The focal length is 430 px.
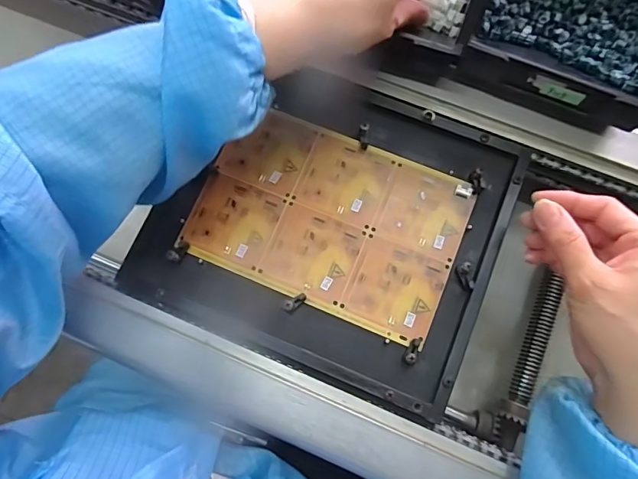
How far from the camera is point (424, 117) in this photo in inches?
14.37

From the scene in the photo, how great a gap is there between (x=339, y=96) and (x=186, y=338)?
232 mm

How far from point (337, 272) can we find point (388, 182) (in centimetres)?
8.7

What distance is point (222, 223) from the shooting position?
0.35m

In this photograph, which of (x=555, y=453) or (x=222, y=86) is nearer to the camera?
(x=222, y=86)

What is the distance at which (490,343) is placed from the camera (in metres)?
0.44

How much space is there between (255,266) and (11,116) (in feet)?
0.61

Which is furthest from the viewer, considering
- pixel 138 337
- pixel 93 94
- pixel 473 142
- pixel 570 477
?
pixel 473 142

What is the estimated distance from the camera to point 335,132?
0.37 metres

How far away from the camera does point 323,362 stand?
334mm

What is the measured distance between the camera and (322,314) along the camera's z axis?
1.108 feet

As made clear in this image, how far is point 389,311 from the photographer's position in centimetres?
33.6

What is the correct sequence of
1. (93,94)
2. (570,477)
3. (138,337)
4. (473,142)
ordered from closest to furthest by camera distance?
1. (93,94)
2. (570,477)
3. (138,337)
4. (473,142)

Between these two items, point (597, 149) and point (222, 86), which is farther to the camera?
point (597, 149)

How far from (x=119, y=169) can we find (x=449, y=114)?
26.3cm

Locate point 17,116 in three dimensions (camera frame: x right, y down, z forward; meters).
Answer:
(-0.155, -0.063, 0.221)

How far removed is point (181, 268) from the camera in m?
0.35

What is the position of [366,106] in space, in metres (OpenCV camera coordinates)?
(0.040, -0.113, 0.365)

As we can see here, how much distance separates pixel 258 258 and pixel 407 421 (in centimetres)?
16.6

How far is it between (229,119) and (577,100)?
0.26 meters

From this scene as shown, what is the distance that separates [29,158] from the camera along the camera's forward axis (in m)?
0.22

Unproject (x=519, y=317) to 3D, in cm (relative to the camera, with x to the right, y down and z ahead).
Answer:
(20.1, 7.8, 43.0)

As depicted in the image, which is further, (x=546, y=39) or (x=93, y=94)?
(x=546, y=39)
